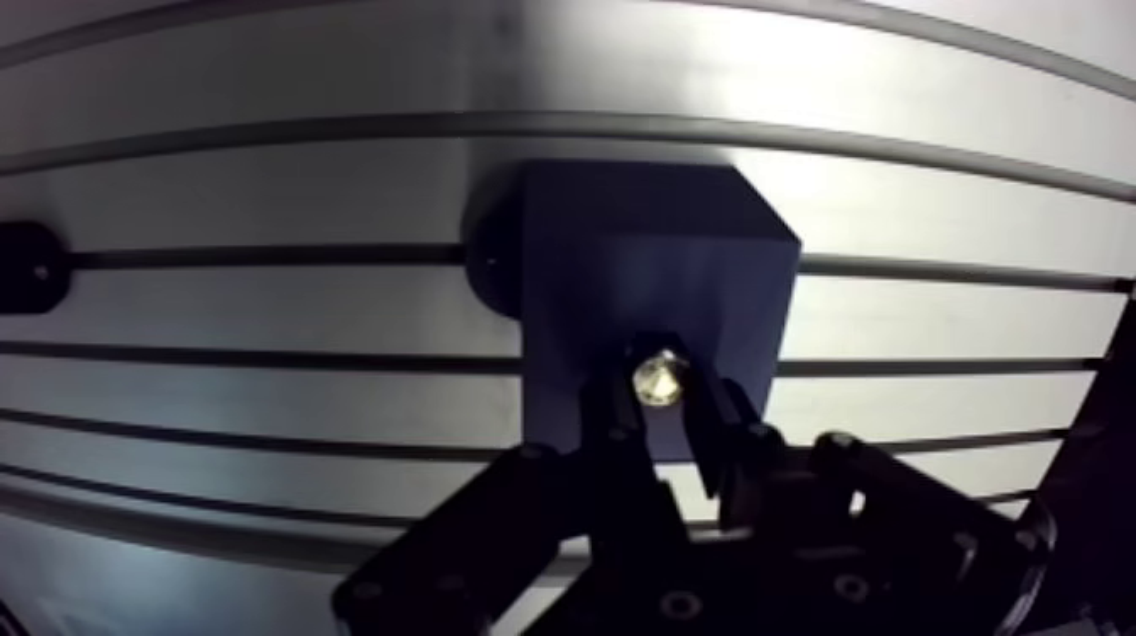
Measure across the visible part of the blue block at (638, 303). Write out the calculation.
True size ≈ 7.4 cm
Endpoints: (520, 306), (789, 300)
Apparent size = √((789 − 520)² + (306 − 300)²) = 269 px
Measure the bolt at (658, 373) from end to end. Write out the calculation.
True size ≈ 1.6 cm
Endpoints: (653, 406), (663, 349)
Apparent size = √((663 − 653)² + (406 − 349)²) = 58 px
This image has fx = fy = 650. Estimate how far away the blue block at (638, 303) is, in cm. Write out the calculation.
Distance from the camera = focal length × true size ÷ apparent size = 650 × 7.4 ÷ 269 = 17.9 cm
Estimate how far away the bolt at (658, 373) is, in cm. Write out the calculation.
Distance from the camera = focal length × true size ÷ apparent size = 650 × 1.6 ÷ 58 = 17.9 cm
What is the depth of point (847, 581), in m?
0.080
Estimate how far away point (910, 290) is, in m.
0.245
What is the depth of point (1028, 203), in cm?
22.2
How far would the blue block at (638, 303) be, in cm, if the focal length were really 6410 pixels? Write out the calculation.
Distance from the camera = focal length × true size ÷ apparent size = 6410 × 7.4 ÷ 269 = 176.3 cm
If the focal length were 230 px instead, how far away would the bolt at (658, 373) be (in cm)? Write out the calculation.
Distance from the camera = focal length × true size ÷ apparent size = 230 × 1.6 ÷ 58 = 6.3 cm
